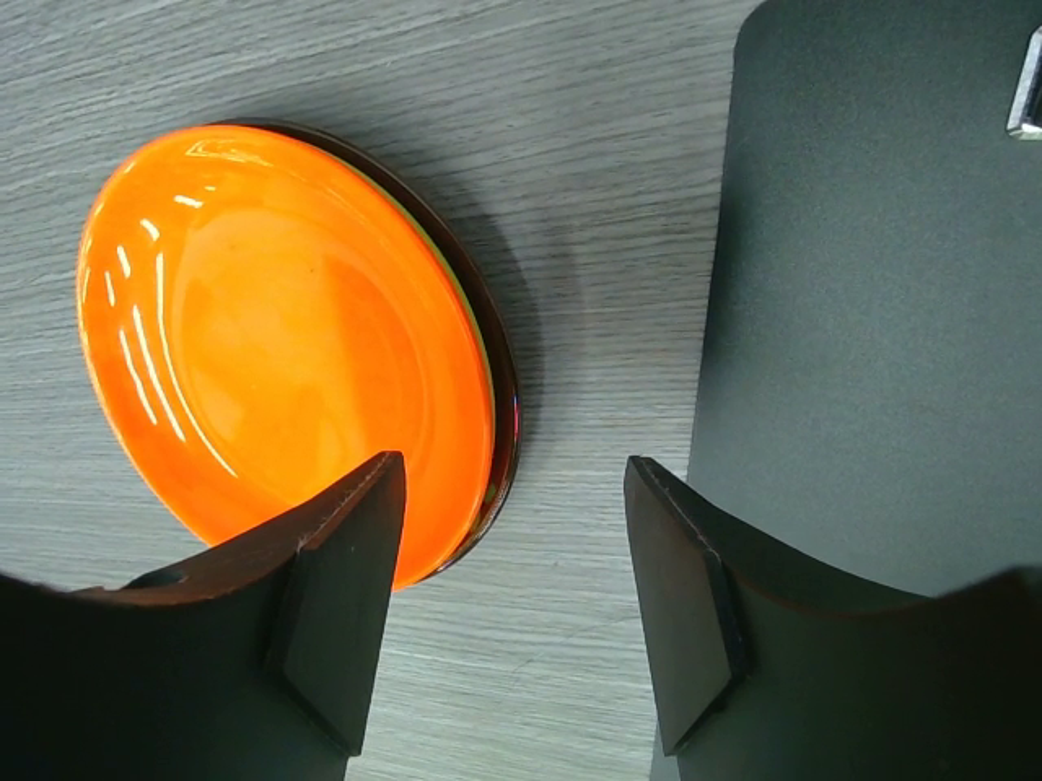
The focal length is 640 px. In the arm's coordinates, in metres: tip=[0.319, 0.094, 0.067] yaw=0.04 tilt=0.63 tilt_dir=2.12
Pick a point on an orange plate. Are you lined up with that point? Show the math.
Orange plate: at (279, 342)
Spot straight below the gripper: (571, 396)
Error right in the image ≈ -0.095 m
Error up in the image ≈ 0.012 m
Image right, in the arm's axes = (cos(yaw), sin(yaw)) = (cos(0.04), sin(0.04)) = (0.999, 0.040)
Image up, in the arm's axes = (-sin(yaw), cos(yaw)) = (-0.040, 0.999)
Move = error right × image right + error up × image up = -0.095 × (0.999, 0.040) + 0.012 × (-0.040, 0.999) = (-0.095, 0.008) m
New position = tip + move = (0.319, 0.094) + (-0.095, 0.008) = (0.224, 0.102) m
Distance to move = √((-0.095)² + 0.008²) = 0.095 m
Lined up (within 0.02 m)? 0.095 ≥ 0.02, so no
